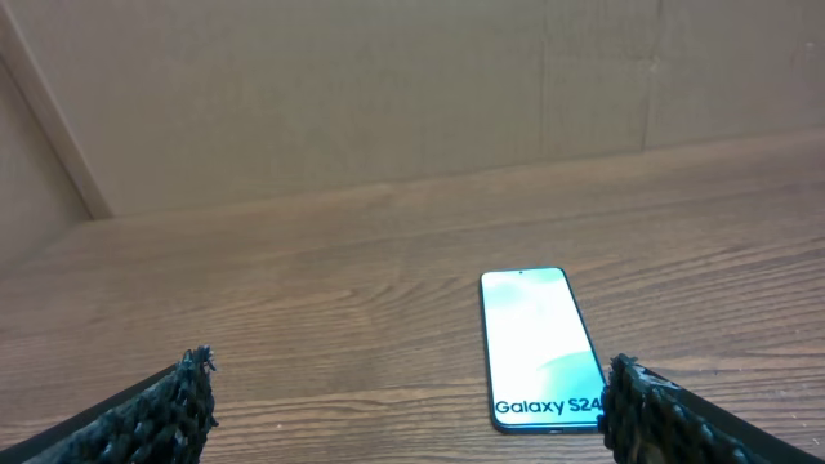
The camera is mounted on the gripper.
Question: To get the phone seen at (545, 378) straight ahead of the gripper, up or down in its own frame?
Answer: In the gripper's own frame, pointing straight at the phone seen at (545, 378) requires the gripper to move down.

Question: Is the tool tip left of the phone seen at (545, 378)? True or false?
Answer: true

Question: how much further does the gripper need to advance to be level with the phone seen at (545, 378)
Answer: For the fingertips to be even with the phone seen at (545, 378), the arm must advance 0.137 m.

